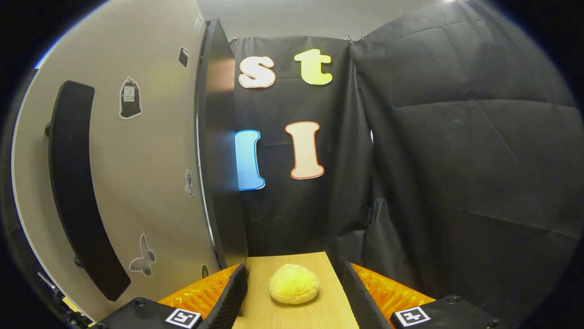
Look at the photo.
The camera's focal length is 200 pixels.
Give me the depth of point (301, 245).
I'd estimate 0.907 m.
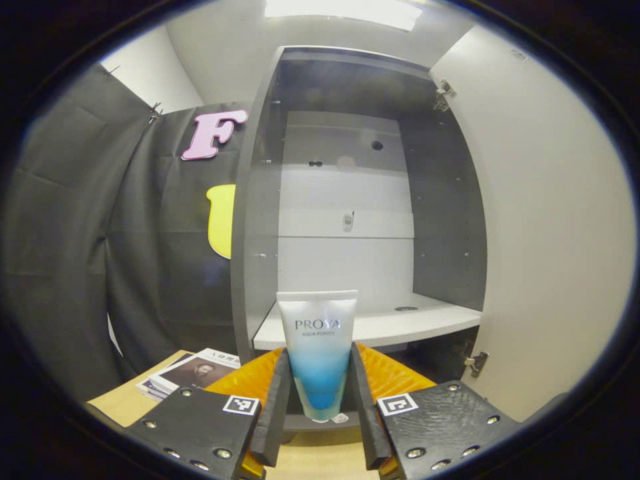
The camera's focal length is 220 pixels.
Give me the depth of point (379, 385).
I'd estimate 0.078 m.
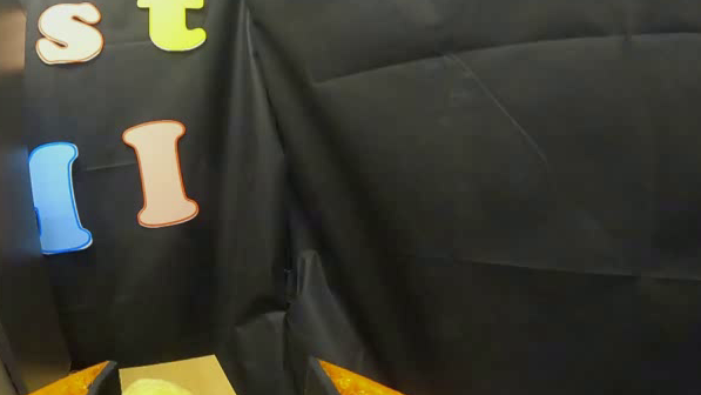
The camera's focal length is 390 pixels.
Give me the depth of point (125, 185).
I'd estimate 0.790 m.
